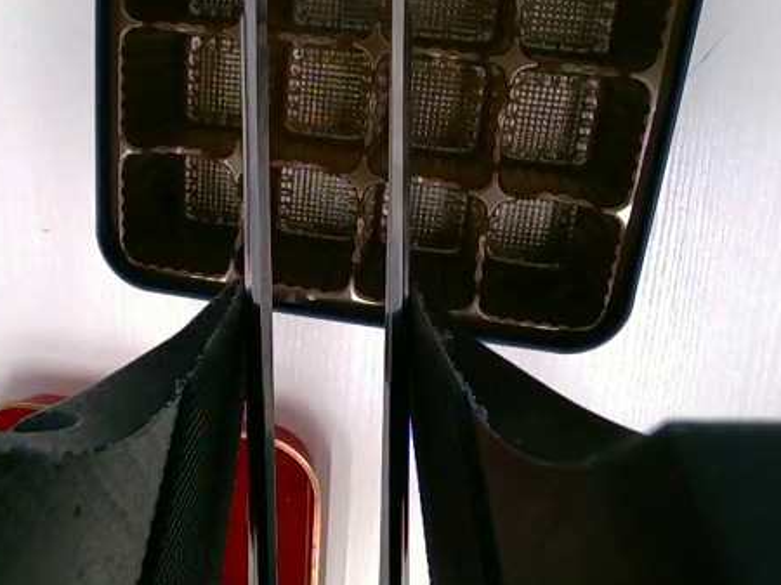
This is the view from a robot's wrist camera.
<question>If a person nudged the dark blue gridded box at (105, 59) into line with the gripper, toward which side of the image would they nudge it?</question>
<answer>Right</answer>
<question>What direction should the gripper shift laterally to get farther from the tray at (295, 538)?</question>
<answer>Right</answer>
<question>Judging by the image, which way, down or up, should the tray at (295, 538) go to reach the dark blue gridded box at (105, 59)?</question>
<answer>Up</answer>
